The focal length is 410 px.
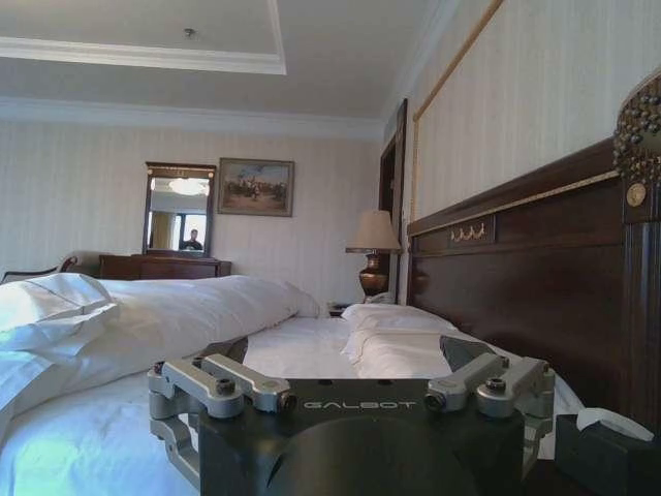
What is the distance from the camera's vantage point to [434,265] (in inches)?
82.52

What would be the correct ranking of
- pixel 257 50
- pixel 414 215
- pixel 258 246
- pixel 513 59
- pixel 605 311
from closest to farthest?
pixel 605 311, pixel 513 59, pixel 414 215, pixel 257 50, pixel 258 246

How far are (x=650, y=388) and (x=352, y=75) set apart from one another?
318.8 cm

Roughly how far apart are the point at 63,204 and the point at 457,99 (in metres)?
4.101

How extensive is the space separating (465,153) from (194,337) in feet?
4.542

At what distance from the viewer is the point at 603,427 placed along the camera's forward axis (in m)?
0.566

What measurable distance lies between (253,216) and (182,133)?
1.171 meters

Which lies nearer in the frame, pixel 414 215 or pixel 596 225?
pixel 596 225

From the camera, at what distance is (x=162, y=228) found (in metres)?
4.237

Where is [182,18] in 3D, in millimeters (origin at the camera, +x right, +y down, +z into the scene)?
(-1017, -1653, 2861)

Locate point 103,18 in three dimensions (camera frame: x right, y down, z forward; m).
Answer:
(-1.602, -1.680, 2.905)

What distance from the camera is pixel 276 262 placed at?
4.280 m

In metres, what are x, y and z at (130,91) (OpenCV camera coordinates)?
(-1.882, -1.535, 3.889)

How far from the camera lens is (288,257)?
168.74 inches

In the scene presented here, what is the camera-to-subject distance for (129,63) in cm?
333.0

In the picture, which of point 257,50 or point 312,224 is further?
point 312,224

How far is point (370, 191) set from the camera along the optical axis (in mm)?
4335

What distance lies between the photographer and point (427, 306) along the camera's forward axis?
2.188m

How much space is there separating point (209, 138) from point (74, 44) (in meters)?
1.395

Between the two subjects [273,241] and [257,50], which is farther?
[273,241]

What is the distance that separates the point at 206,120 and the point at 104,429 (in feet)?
13.289

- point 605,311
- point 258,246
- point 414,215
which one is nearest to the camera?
point 605,311

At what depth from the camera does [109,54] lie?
10.863 feet
